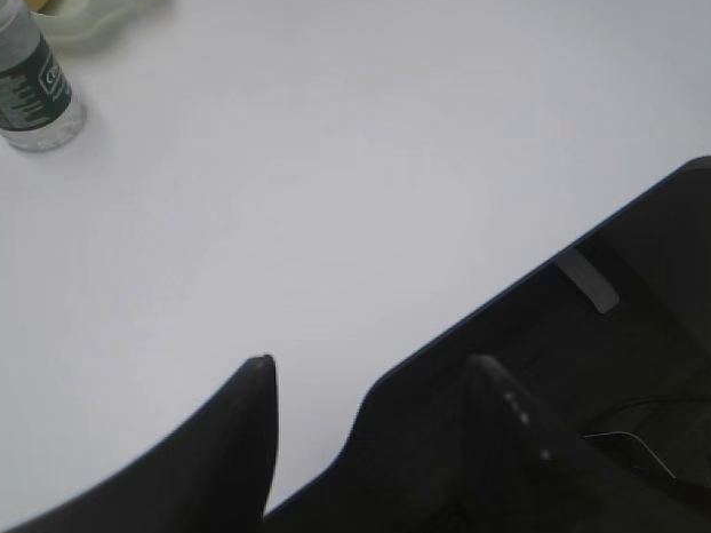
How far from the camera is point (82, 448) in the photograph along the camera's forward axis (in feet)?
1.036

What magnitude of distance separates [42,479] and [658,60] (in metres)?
0.545

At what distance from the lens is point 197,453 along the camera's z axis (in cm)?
8.1

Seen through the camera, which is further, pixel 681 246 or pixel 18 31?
pixel 681 246

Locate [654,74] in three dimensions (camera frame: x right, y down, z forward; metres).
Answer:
(0.252, -0.161, 0.471)

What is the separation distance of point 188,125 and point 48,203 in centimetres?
11.2

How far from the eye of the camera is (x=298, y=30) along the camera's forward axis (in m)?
0.483

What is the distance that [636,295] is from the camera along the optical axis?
1.121 meters

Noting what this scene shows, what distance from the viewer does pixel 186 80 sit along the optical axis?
449 mm

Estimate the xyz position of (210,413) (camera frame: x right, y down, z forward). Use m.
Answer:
(-0.024, 0.024, 0.093)

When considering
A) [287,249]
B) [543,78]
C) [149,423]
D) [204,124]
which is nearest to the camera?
[149,423]

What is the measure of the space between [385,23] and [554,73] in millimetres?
152

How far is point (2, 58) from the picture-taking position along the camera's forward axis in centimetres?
34.2

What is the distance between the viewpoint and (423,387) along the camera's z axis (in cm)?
103.1

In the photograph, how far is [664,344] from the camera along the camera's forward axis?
42.45 inches

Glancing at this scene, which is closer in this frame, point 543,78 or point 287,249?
point 287,249

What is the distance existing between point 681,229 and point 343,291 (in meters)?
0.857

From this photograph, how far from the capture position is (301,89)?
17.71 inches

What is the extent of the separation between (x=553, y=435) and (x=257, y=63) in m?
0.436

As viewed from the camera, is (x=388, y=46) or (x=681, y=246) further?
(x=681, y=246)

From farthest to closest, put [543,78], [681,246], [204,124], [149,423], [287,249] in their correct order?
1. [681,246]
2. [543,78]
3. [204,124]
4. [287,249]
5. [149,423]

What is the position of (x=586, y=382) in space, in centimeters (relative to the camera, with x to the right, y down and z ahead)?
(42.3, 21.1, 104.1)

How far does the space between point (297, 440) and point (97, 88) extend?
317 millimetres
